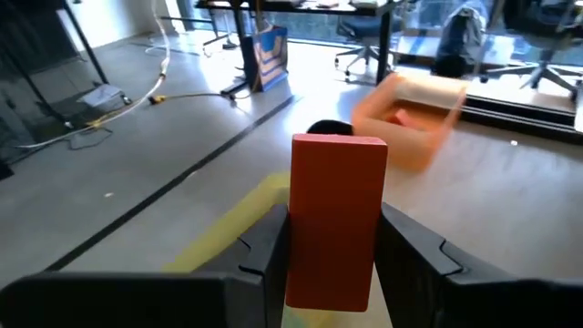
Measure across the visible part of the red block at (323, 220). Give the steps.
Real span ~ 2.7 cm
Opposite edges: (290, 218), (376, 225)
Apparent span = sqrt((376 - 290)**2 + (225 - 218)**2) = 86 px
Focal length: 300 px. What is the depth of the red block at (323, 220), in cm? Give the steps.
Depth = focal length * real span / apparent span = 300 * 2.7 / 86 = 9.4 cm
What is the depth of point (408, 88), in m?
0.52
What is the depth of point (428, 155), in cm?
39.1
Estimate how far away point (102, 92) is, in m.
2.62
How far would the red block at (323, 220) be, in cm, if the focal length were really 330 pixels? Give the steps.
Depth = focal length * real span / apparent span = 330 * 2.7 / 86 = 10.4 cm
